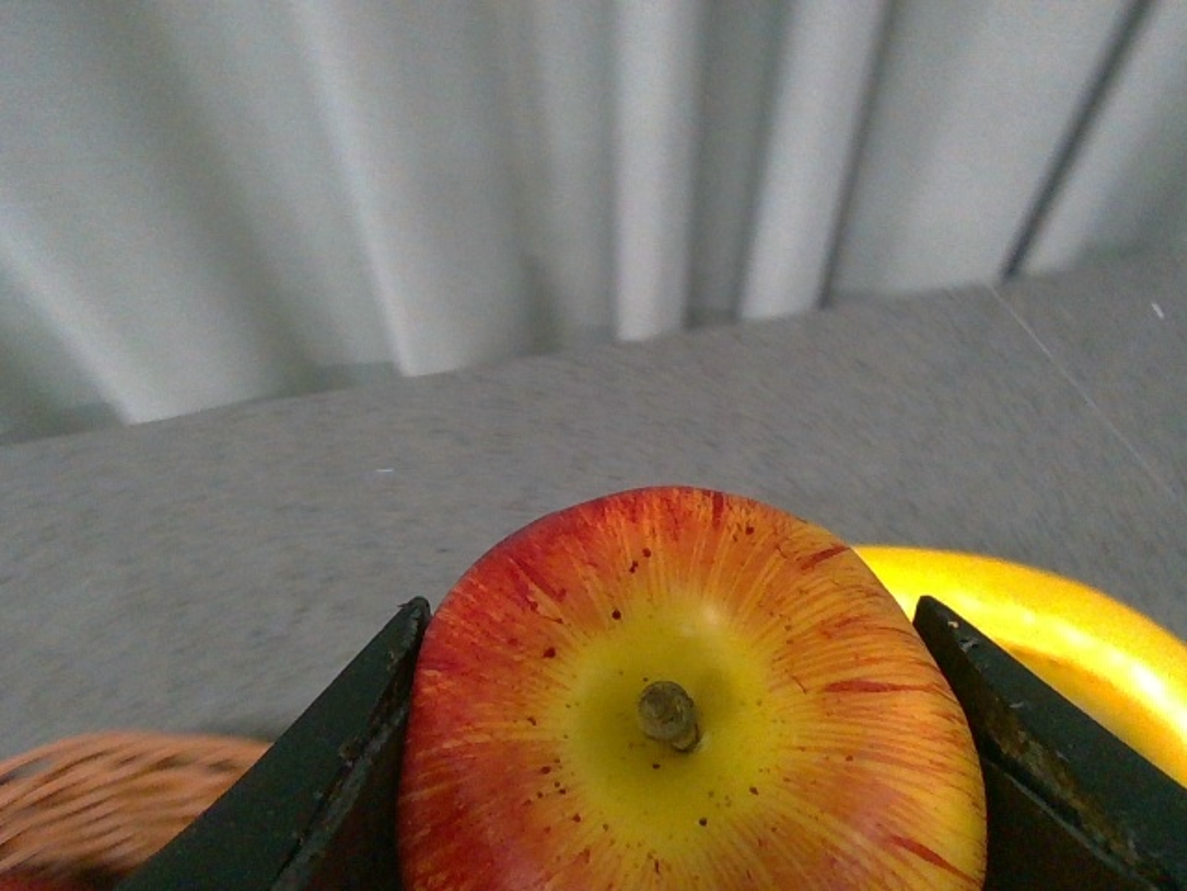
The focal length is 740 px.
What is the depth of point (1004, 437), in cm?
35.0
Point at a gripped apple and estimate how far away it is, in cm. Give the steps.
Location: (674, 691)
Opposite edges: (413, 689), (946, 687)
Size in pixels = √((946 - 413)² + (689 - 687)²) = 533 px
Physical size ≈ 5.5 cm
Distance from the camera = focal length × physical size / size in pixels = 740 × 5.5 / 533 = 7.6 cm
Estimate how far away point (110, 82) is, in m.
0.280
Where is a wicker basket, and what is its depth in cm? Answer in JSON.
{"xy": [93, 802], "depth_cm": 19.1}
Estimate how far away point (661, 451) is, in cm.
35.2
